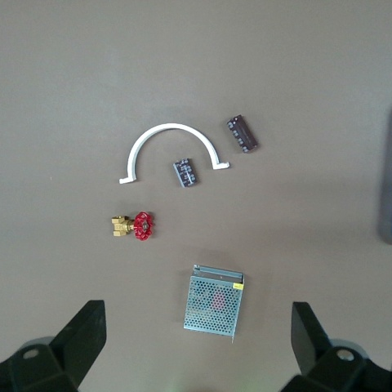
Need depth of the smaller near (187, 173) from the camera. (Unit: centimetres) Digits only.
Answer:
56
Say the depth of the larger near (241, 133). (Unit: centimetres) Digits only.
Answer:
54
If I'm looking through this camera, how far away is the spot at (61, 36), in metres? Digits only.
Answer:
0.58
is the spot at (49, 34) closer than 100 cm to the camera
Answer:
Yes
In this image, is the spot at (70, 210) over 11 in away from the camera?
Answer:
Yes
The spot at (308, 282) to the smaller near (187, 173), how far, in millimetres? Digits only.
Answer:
311
